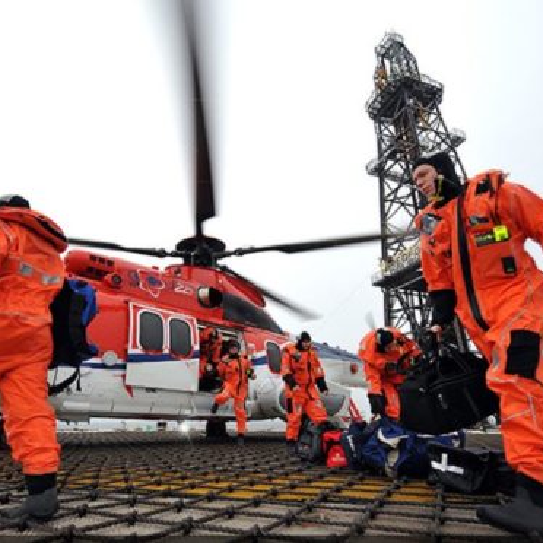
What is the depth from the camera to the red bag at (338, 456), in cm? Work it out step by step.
Edges: (336, 444), (336, 468)
True size across the line of sight ≈ 22.4 cm
Size in the image = 468 − 444 = 24 px
Focal length ≈ 490 px
Distance = focal length × true size ÷ size in the image = 490 × 22.4 ÷ 24 = 457.3 cm
